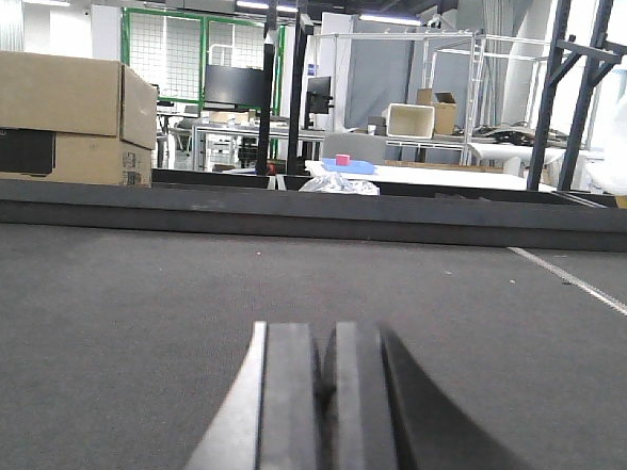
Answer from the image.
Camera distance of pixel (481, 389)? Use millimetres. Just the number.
506
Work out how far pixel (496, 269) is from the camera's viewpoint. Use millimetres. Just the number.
812
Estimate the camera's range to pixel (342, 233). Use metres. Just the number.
1.007
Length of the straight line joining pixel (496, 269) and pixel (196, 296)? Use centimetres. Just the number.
45.1
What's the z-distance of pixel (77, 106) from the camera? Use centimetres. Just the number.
93.8
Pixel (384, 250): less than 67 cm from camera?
Nope.
